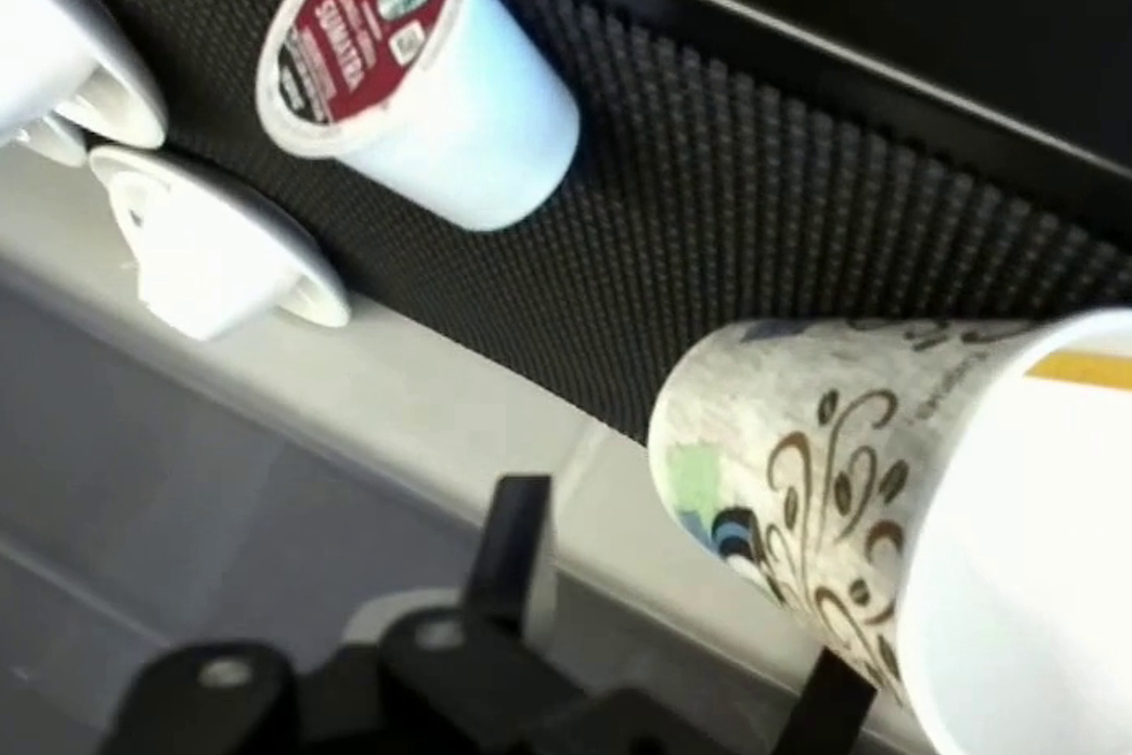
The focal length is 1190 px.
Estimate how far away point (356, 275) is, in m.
0.50
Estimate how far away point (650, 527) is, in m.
0.51
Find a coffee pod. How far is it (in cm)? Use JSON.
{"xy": [409, 89], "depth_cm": 20.1}
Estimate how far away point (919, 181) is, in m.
0.22
